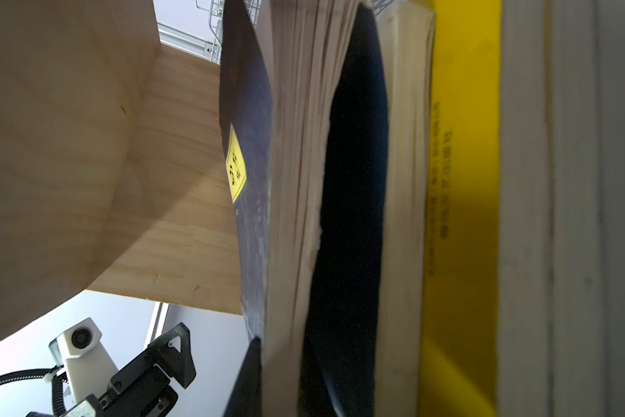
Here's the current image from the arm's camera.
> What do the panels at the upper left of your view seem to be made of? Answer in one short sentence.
They seem to be made of light-coloured wood or plywood.
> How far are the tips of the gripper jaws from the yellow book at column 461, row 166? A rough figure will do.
About 76 millimeters.
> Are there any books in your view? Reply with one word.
Yes
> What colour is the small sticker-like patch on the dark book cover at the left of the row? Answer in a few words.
Yellow with dark markings
